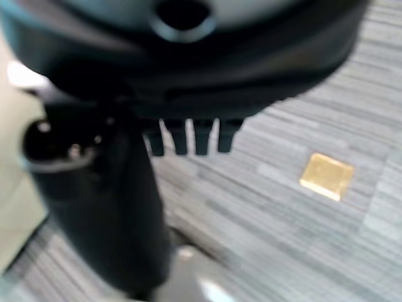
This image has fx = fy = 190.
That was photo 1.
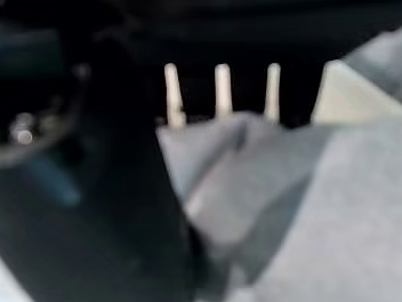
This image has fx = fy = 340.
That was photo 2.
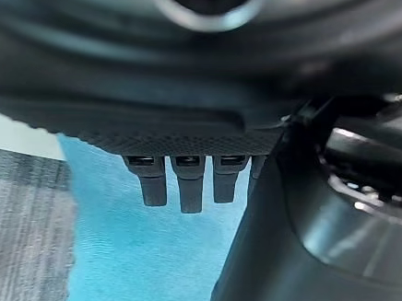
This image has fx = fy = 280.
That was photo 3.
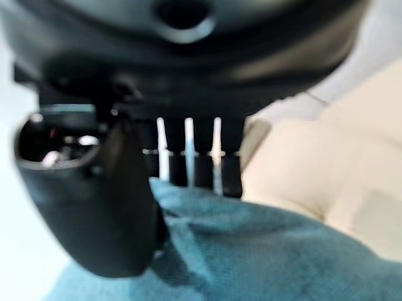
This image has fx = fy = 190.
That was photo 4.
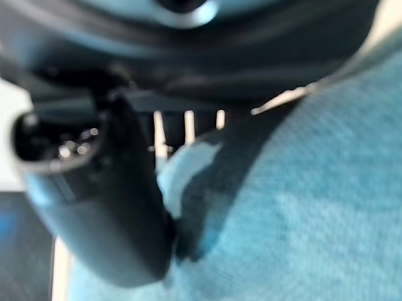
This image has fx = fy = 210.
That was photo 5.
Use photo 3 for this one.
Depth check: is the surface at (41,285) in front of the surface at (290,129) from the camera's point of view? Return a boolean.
False
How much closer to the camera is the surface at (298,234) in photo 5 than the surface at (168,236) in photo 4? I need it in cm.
2.5 cm.
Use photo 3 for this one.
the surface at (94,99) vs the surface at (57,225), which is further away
The surface at (57,225).
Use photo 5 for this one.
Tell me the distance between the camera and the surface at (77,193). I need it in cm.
About 6.0 cm.
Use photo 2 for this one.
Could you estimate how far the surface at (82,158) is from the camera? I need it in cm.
About 6.6 cm.
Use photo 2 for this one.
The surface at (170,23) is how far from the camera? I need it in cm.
About 6.1 cm.
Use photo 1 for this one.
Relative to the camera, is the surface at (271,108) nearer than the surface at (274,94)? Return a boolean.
False
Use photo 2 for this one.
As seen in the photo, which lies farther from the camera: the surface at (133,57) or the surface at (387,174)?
The surface at (387,174).
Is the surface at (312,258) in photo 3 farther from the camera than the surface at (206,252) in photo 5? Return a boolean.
False
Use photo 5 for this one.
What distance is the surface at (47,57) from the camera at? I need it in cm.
About 5.0 cm.
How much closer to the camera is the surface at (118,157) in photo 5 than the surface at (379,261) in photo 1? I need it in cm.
40.0 cm.
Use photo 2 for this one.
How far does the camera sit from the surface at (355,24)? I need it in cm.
About 5.7 cm.
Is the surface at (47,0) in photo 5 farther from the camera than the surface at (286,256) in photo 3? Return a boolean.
False
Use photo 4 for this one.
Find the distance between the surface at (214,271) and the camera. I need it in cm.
About 9.5 cm.
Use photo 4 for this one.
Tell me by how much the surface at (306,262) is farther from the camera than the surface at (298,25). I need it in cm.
About 5.2 cm.
